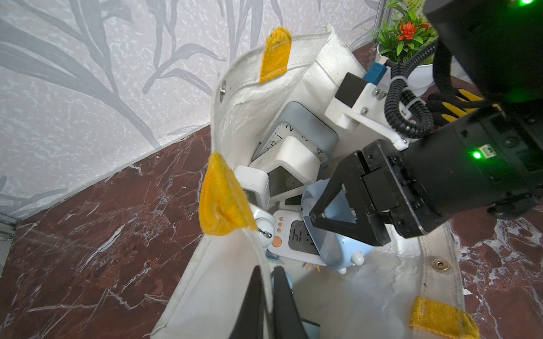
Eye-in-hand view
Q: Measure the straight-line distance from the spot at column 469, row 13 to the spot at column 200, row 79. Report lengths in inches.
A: approx. 20.5 inches
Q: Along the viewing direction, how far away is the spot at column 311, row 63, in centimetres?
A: approx. 22.6 centimetres
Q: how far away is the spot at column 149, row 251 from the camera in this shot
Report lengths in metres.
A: approx. 0.362 metres
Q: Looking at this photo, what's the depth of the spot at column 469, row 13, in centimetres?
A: approx. 7.7 centimetres
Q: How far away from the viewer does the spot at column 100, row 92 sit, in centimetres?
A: approx. 41.5 centimetres
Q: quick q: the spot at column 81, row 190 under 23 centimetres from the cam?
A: nope
